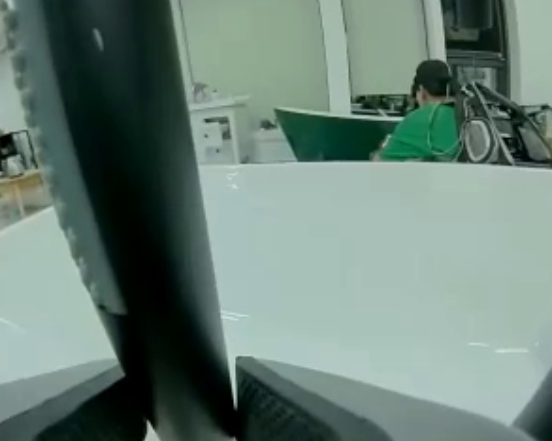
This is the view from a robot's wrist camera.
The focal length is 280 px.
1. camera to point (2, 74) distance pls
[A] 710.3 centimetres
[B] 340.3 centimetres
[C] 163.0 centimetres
B
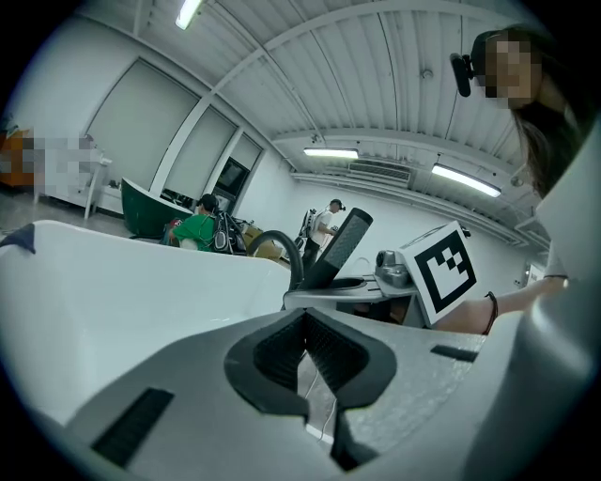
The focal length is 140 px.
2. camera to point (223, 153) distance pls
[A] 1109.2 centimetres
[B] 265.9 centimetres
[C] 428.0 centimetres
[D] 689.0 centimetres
B
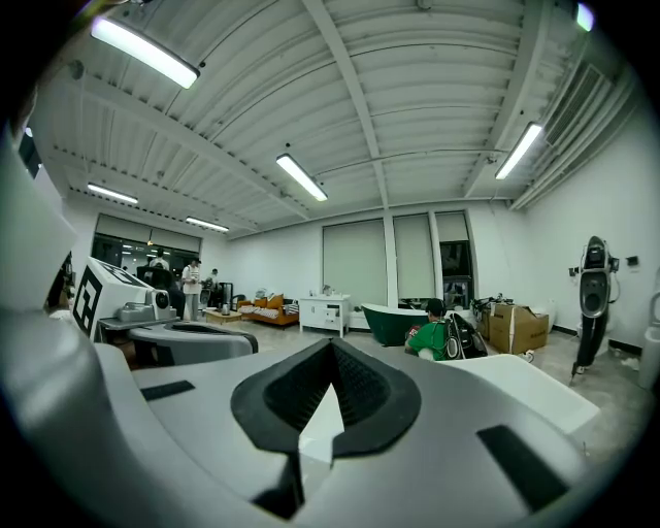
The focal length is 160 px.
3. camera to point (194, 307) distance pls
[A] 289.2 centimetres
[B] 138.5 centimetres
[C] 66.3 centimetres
A
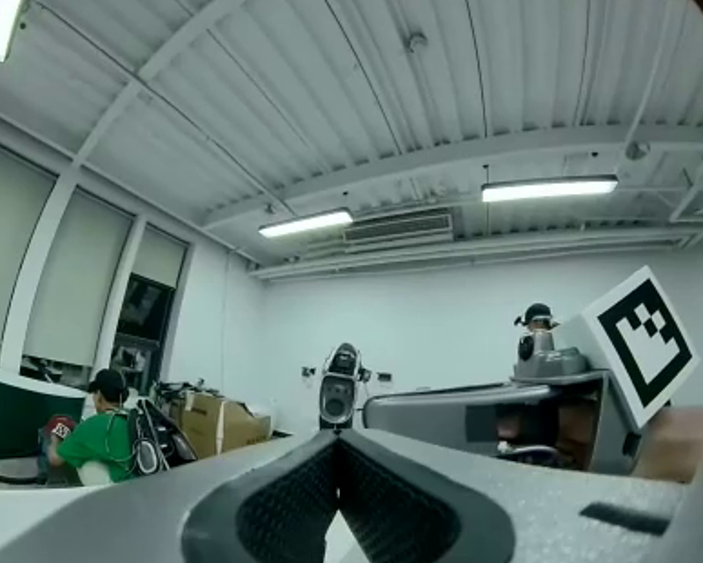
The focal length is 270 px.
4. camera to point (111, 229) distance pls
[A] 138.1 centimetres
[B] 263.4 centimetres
B
